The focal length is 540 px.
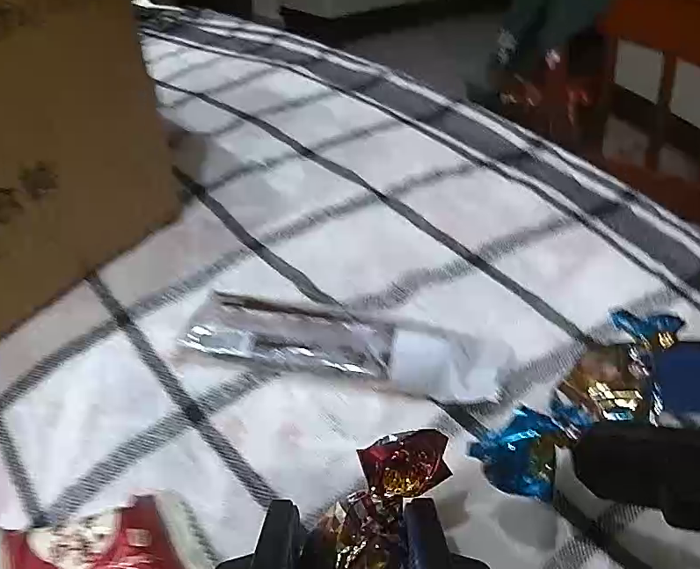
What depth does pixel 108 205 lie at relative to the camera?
7.67 inches

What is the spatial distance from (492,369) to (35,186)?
165mm

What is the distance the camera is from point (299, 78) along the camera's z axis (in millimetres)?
327

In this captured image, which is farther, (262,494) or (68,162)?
(68,162)

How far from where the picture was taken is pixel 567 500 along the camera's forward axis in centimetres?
13.6

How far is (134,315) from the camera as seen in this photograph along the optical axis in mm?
190

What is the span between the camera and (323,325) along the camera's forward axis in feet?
0.542

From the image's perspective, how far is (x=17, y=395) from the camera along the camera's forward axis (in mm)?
166

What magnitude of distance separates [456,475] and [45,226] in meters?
0.165

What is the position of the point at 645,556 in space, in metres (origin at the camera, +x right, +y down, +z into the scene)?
(0.085, 0.073, 0.122)

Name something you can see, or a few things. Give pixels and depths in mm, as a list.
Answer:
- tablecloth (533, 239): 214 mm
- red-wrapped candy (357, 556): 107 mm

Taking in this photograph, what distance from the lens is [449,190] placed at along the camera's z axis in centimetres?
23.7

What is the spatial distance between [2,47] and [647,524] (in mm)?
240

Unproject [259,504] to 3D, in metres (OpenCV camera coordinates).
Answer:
(-0.025, 0.060, 0.139)

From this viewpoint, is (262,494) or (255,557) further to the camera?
(262,494)

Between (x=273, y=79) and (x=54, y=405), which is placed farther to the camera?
(x=273, y=79)

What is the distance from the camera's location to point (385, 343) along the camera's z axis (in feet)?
0.524

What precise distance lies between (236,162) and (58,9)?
13.0 centimetres
